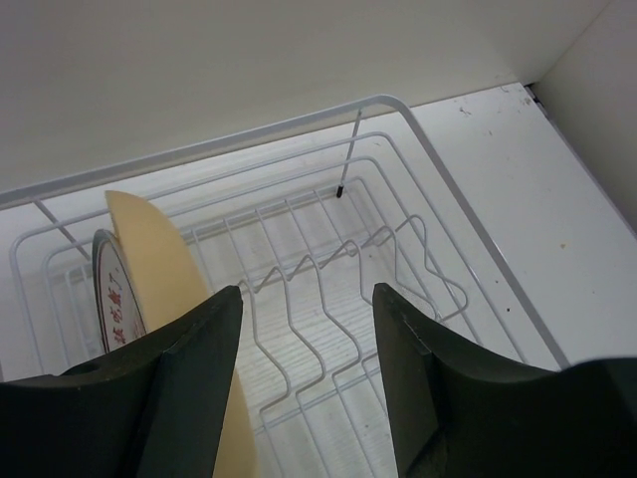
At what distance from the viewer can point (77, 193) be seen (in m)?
0.362

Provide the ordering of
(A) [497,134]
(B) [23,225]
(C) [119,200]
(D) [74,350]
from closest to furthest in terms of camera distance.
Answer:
(C) [119,200]
(D) [74,350]
(B) [23,225]
(A) [497,134]

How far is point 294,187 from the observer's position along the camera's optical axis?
0.402m

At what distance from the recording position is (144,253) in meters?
0.142

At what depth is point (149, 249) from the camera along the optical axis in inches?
5.67

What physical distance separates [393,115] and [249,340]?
30.5cm

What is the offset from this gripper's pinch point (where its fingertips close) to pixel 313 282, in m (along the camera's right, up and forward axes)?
(-0.002, -0.018, 0.217)

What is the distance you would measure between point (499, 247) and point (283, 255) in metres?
0.228

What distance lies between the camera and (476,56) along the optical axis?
0.439 meters

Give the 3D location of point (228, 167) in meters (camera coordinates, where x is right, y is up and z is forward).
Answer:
(-0.094, 0.075, 0.400)

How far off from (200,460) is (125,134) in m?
0.304

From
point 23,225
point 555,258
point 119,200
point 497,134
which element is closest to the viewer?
point 119,200

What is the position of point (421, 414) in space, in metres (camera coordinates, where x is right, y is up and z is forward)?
(0.020, -0.034, 0.078)

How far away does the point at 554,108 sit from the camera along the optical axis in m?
0.546

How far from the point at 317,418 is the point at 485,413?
29.7 centimetres

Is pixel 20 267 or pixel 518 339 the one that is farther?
pixel 518 339

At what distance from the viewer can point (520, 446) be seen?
0.149 ft

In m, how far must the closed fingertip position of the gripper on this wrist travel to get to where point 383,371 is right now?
0.041

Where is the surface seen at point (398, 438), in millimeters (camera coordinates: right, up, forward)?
(20, -51, 102)

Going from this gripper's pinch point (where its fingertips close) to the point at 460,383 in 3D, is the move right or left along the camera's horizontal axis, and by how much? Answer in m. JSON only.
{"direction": "right", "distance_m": 0.025}

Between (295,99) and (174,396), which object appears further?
(295,99)

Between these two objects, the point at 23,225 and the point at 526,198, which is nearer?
the point at 23,225

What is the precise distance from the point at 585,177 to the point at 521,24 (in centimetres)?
19.8

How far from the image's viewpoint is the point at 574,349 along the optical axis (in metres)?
0.381

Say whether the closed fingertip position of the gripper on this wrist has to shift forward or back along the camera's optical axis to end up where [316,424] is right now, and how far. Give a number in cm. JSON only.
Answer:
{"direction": "forward", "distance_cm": 16.8}

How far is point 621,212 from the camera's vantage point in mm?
495

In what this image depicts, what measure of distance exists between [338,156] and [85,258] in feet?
0.867
